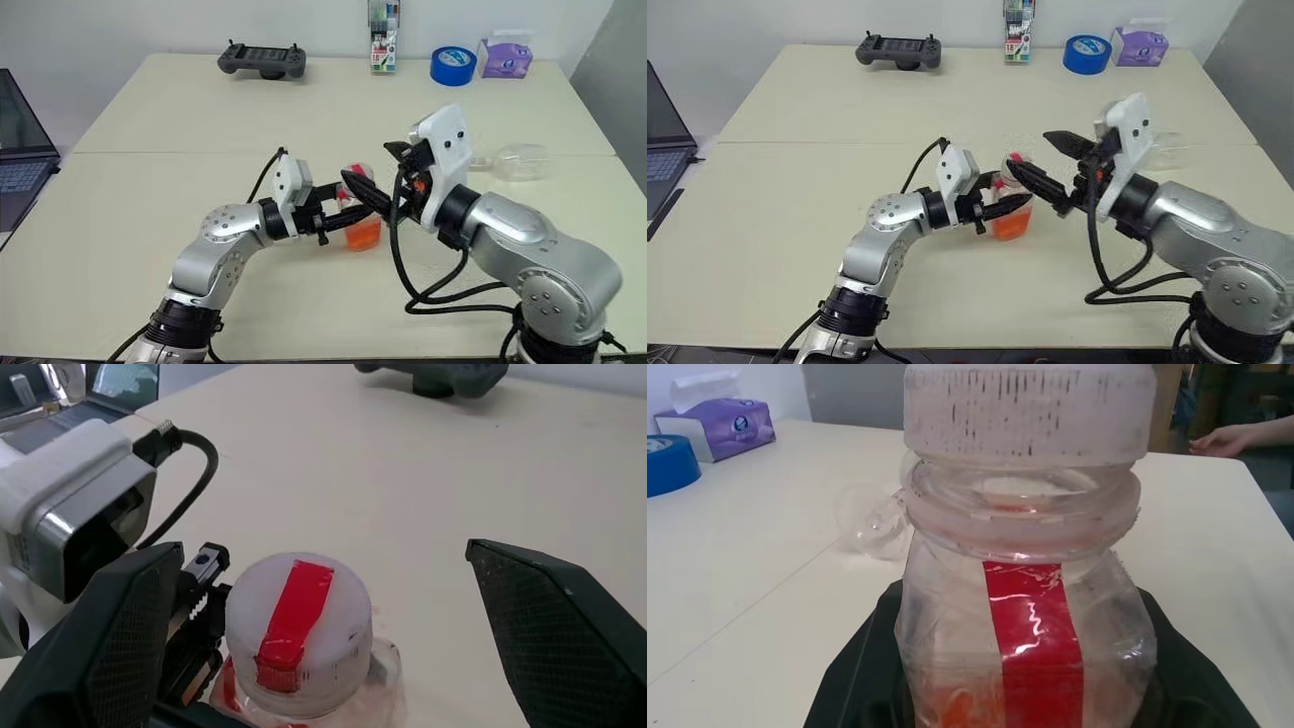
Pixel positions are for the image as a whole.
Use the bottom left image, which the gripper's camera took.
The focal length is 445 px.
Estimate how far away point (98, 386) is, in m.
1.093
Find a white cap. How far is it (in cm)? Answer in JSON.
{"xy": [298, 632], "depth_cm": 10.0}
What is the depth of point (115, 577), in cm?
7.5
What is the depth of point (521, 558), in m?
0.083
